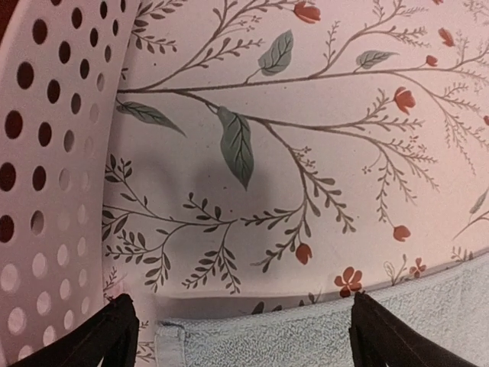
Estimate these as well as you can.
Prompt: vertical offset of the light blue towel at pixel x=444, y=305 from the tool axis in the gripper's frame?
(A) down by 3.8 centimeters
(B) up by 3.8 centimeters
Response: (A) down by 3.8 centimeters

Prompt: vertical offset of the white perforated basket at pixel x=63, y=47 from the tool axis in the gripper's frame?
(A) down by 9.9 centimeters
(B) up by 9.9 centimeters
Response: (B) up by 9.9 centimeters

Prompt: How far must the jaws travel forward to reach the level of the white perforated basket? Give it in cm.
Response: 1.9 centimeters

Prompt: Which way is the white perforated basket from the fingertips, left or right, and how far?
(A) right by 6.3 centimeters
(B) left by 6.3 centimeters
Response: (B) left by 6.3 centimeters

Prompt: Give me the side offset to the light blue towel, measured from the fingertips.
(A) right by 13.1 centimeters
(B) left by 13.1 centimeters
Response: (A) right by 13.1 centimeters

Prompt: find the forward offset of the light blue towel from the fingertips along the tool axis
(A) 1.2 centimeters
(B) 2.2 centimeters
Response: (A) 1.2 centimeters

